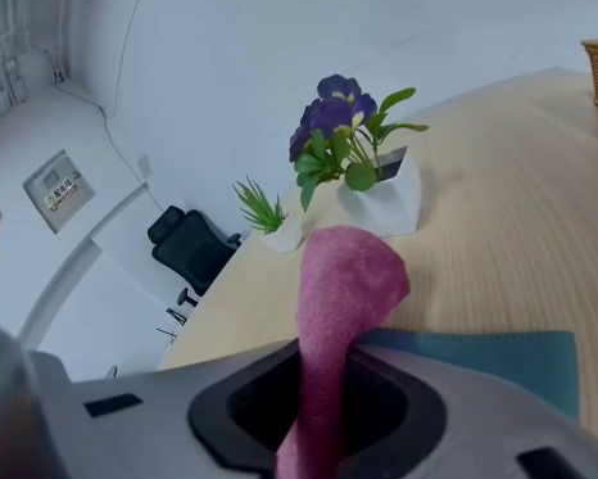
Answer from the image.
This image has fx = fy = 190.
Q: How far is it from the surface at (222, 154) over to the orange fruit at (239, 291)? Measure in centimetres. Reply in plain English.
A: I can't tell, because I don't see any orange fruit.
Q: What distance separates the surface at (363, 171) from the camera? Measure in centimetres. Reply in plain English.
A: 13.2 cm or so.
